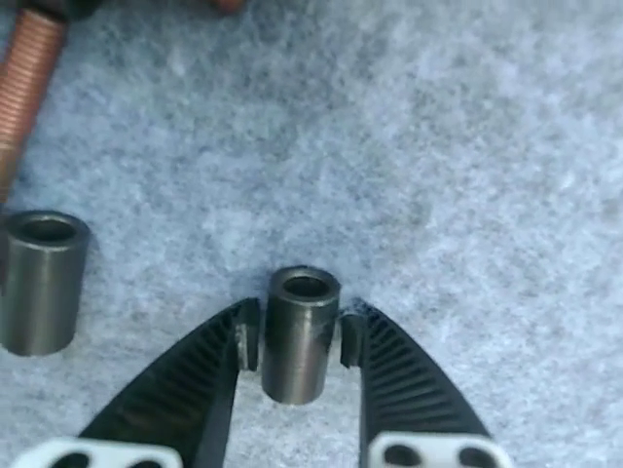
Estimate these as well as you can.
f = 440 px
What distance separates the dark sleeve seen at column 299, row 340 from the camera?
A. 0.103 metres
B. 0.206 metres
C. 0.146 metres
A

I want to know how far the spot at pixel column 314, row 438 is from the camera.
A. 0.305 metres
B. 0.145 metres
B

distance the dark sleeve seen at column 299, row 340 and the spot at pixel column 102, row 301
A. 0.028 metres
B. 0.059 metres
B

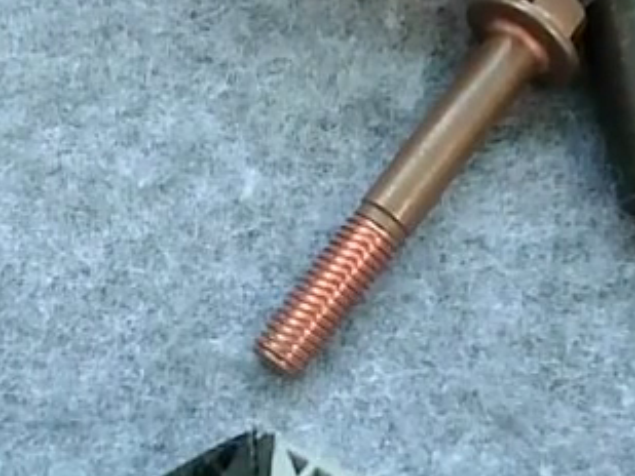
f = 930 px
What distance separates the bolts seen at column 414, row 185 from the camera?
A. 0.143 metres
B. 0.224 metres
C. 0.059 metres
D. 0.092 metres
A

I want to know how far the spot at pixel column 305, row 329 is from the camera.
A. 0.073 metres
B. 0.039 metres
C. 0.263 metres
D. 0.139 metres
D

distance the bolts seen at column 414, row 185 and the spot at pixel column 60, row 433
A. 0.067 metres
B. 0.040 metres
C. 0.187 metres
D. 0.112 metres
A

